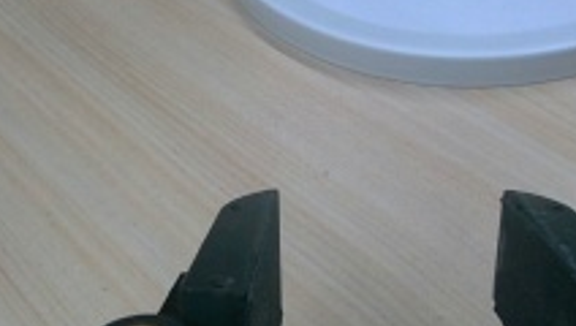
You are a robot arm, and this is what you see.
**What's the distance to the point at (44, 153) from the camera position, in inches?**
About 8.0in from the camera.

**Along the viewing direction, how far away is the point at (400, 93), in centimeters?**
18.9cm, roughly.

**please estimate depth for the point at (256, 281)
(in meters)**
About 0.076m.

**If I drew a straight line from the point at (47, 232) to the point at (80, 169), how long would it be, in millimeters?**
roughly 23mm

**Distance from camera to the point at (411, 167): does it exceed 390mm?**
no

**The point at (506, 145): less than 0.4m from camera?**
yes

